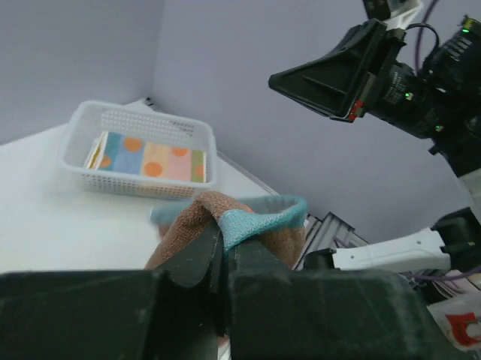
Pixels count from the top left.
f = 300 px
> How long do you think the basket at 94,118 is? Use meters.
0.342 m.
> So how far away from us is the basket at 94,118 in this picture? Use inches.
30.0 in.
